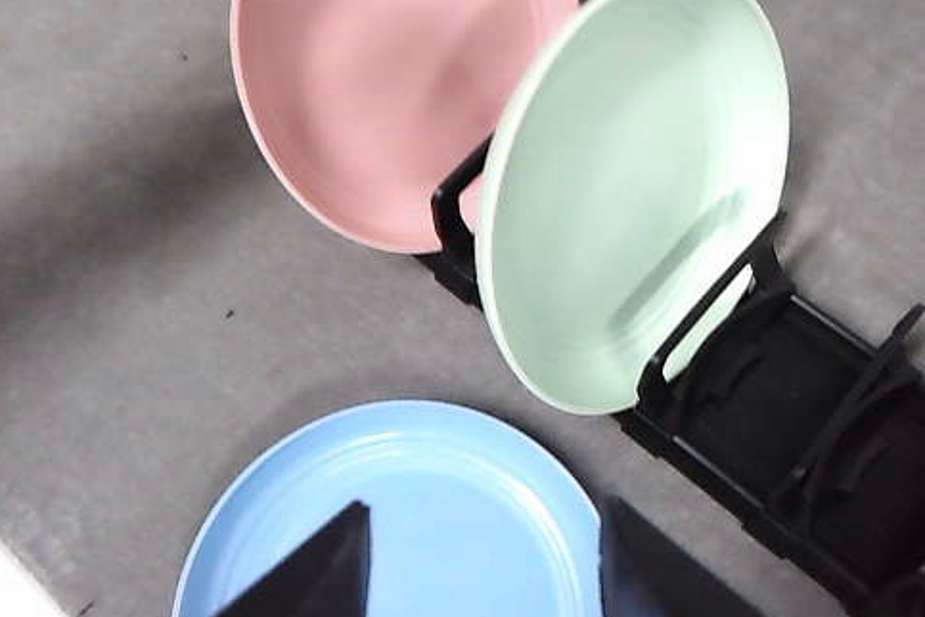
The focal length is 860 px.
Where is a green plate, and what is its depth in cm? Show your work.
Pixel: (638, 156)
Opposite edges: (499, 345), (754, 2)
Size in pixels = sqrt((754 - 499)^2 + (345 - 2)^2) = 427 px
Physical size ≈ 18.7 cm
Distance = focal length * physical size / size in pixels = 860 * 18.7 / 427 = 37.7 cm
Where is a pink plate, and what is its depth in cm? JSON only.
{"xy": [378, 64], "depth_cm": 45.0}
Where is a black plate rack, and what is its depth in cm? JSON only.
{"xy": [918, 510], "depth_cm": 41.8}
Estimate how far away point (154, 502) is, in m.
0.428
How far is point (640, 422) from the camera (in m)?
0.423
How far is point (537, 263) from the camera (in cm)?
37.9
